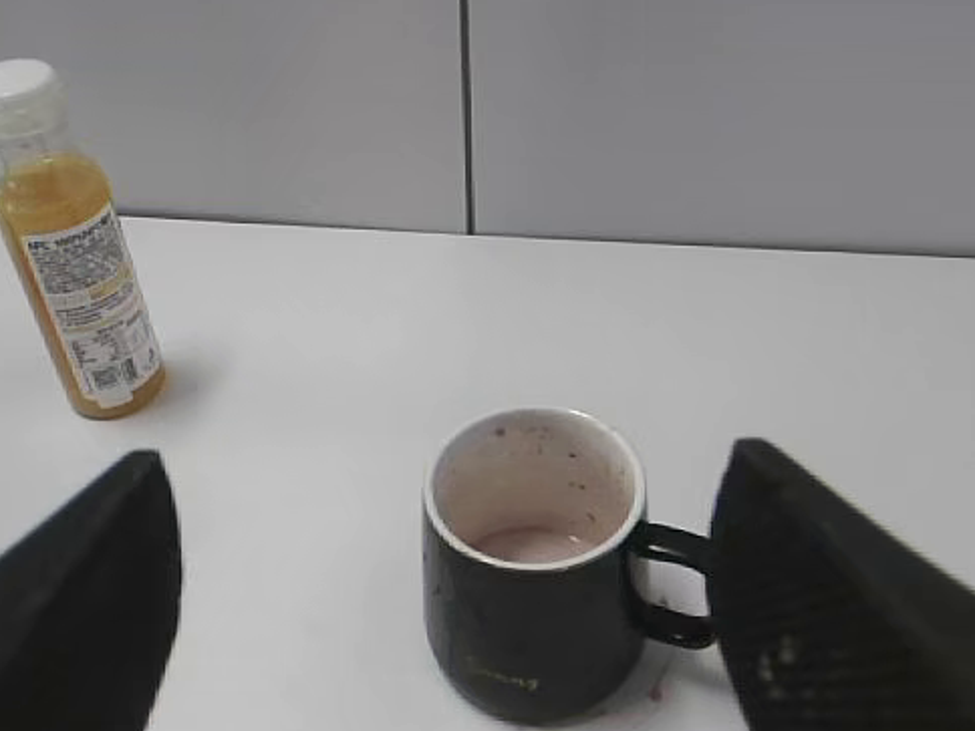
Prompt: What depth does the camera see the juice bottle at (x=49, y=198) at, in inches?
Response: 17.5 in

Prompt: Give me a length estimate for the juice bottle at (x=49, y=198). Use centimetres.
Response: 18.2 cm

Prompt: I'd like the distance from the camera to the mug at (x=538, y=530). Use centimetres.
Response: 42.9 cm

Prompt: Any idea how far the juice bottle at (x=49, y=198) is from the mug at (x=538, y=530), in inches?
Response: 10.3 in

